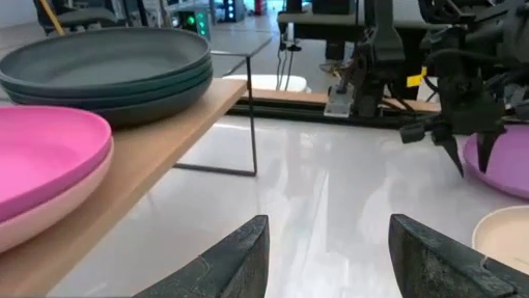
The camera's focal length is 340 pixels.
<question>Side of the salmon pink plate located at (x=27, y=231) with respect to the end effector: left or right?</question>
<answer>left</answer>
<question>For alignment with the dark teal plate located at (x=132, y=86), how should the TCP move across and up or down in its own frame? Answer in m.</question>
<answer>0.150 m left / 0.031 m up</answer>
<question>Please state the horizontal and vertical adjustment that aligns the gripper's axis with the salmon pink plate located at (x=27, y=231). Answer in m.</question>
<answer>0.145 m left / 0.026 m down</answer>
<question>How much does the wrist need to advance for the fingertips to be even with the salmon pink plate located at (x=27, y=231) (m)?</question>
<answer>0.048 m</answer>
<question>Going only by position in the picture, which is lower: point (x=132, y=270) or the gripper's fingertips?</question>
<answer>point (x=132, y=270)</answer>
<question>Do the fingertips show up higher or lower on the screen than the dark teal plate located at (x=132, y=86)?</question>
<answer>lower</answer>
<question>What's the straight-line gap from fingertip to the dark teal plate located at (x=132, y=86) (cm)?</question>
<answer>24.3 cm</answer>
